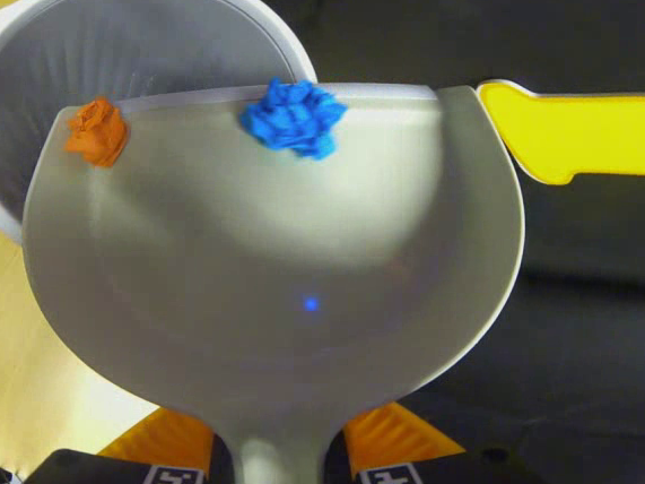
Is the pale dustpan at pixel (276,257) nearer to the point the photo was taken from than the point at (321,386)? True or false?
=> false
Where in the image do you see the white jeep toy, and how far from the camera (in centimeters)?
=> white jeep toy not visible
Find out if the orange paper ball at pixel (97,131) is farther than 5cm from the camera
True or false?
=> true
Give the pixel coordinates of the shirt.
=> shirt not found
